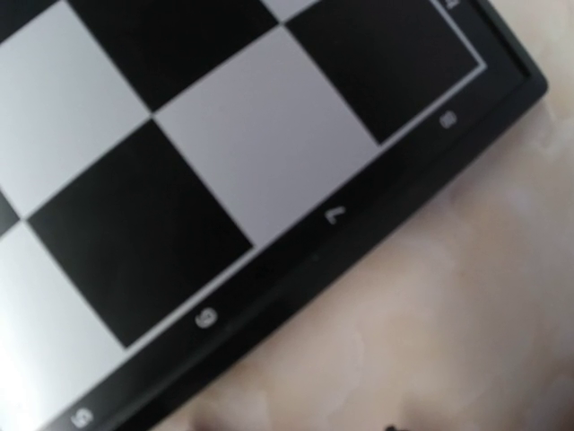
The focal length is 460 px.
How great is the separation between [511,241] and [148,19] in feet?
0.333

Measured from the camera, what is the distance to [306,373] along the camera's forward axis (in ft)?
0.340

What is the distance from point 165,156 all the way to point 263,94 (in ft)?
0.073

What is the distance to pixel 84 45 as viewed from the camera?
0.082 metres

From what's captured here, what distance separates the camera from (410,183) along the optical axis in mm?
91

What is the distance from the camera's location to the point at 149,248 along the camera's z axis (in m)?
0.083

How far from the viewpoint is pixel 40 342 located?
3.12 inches

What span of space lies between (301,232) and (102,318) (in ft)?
0.135

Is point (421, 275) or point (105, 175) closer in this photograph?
point (105, 175)

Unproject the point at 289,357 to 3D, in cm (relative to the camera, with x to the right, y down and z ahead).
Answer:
(0.2, 3.3, 10.3)

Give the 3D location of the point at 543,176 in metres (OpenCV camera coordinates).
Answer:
(0.071, -0.011, 0.115)

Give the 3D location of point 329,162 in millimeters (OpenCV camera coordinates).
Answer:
(9, -10, 89)

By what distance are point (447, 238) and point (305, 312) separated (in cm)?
4.0

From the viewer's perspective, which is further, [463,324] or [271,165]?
[463,324]

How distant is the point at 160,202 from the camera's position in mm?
84

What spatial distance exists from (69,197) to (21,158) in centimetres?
1.2

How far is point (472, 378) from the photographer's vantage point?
109 millimetres

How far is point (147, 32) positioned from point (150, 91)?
0.040ft

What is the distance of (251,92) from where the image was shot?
0.087 metres

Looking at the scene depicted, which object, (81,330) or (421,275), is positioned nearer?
(81,330)

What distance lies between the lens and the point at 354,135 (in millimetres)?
90
